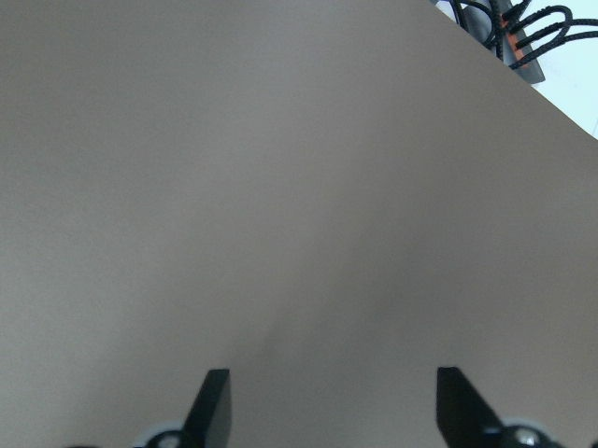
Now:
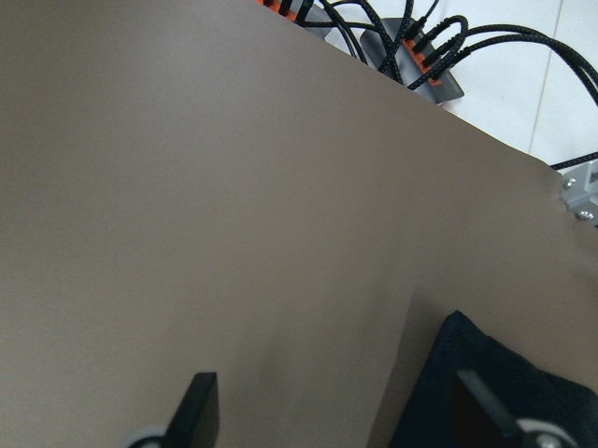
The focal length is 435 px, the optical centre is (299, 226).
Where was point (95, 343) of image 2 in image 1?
[257, 262]
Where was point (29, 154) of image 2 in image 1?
[204, 96]
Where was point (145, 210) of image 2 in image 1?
[294, 156]
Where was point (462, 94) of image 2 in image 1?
[543, 79]
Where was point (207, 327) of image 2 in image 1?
[341, 261]
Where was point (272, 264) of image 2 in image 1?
[391, 215]
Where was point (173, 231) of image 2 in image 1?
[315, 178]
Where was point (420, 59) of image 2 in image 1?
[514, 41]
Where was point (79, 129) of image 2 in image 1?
[243, 78]
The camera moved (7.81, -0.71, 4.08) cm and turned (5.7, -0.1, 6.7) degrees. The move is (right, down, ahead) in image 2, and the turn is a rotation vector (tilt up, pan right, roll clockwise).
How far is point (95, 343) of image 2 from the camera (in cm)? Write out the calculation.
Match in image 1: (257, 262)
Lens distortion: small
Corrected for the turn = (257, 262) rotated by (-5.7, 0.1, -6.7) degrees = (264, 311)
Shift in x = 264 − 95 = 169 px
Pixels from centre = 264 − 299 = -35 px
Depth = (focal length × move right − pixels from centre × move ahead) / shift = (435 × 7.81 − (-35) × 4.08) / 169 = (3397.35 − (-142.8)) / 169 = 3540.15 / 169 = 20.9 cm
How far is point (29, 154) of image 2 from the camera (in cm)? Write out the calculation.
Match in image 1: (204, 96)
Lens distortion: small
Corrected for the turn = (204, 96) rotated by (-5.7, 0.1, -6.7) degrees = (195, 153)
Shift in x = 195 − 29 = 166 px
Pixels from centre = 195 − 299 = -104 px
Depth = (focal length × move right − pixels from centre × move ahead) / shift = (435 × 7.81 − (-104) × 4.08) / 166 = (3397.35 − (-424.32)) / 166 = 3821.67 / 166 = 23.0 cm
